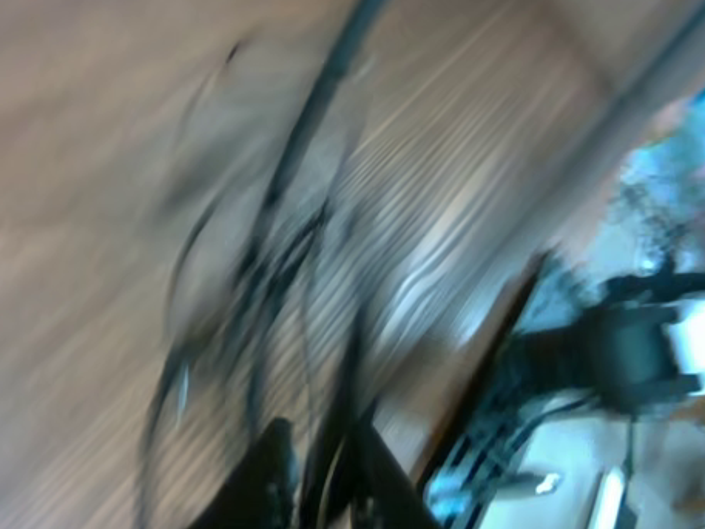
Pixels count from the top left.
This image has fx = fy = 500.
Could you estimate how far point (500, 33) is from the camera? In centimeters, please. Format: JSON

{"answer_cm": 64.8}

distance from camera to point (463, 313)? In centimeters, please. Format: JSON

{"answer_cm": 49.0}

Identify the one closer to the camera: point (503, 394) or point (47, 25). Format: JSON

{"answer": "point (47, 25)"}

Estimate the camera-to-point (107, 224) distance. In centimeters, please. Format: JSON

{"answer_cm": 33.9}

